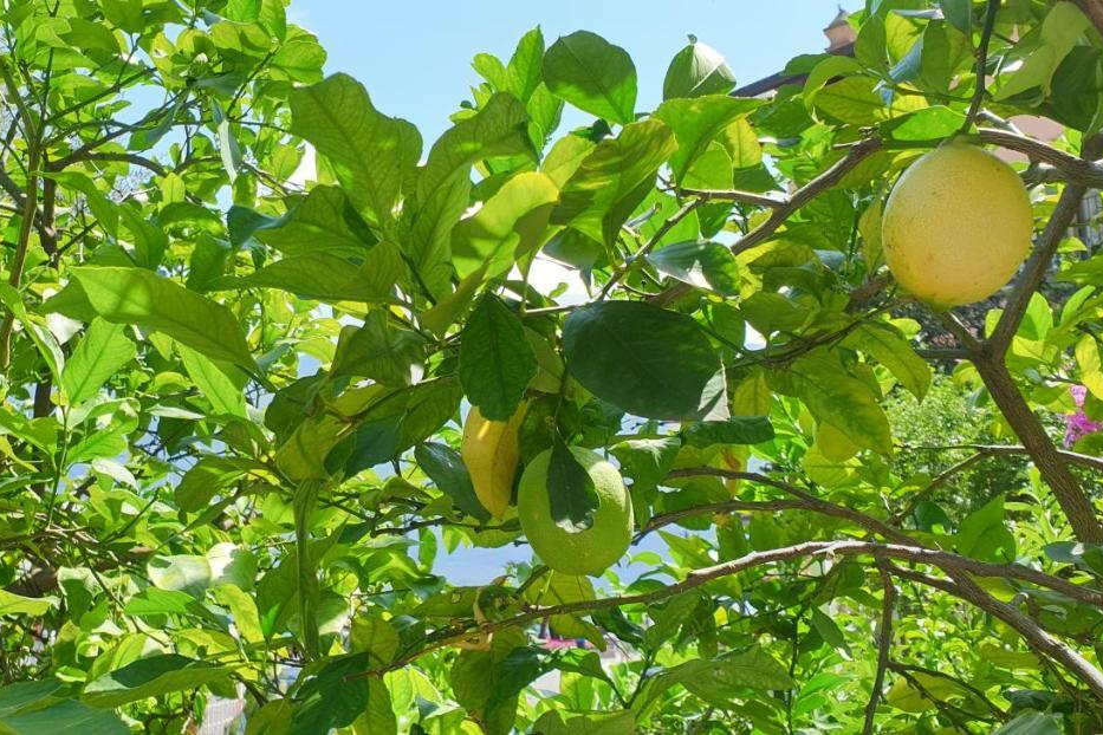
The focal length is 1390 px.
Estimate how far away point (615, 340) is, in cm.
63.6
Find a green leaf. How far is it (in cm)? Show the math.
Pixel: (456, 182)
Opposite edges: (411, 265), (505, 92)
Span in the image = √((505 - 411)² + (265 - 92)²) = 197 px
Physical span ≈ 8.9 cm
Distance from the camera = focal length × physical span / span in the image = 1390 × 8.9 / 197 = 62.8 cm
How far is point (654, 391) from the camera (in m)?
0.619
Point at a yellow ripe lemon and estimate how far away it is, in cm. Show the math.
Pixel: (955, 226)
Opposite edges: (928, 303), (983, 150)
Span in the image = √((983 - 928)² + (303 - 150)²) = 163 px
Physical span ≈ 8.8 cm
Distance from the camera = focal length × physical span / span in the image = 1390 × 8.8 / 163 = 75.0 cm
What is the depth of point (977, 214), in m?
0.750
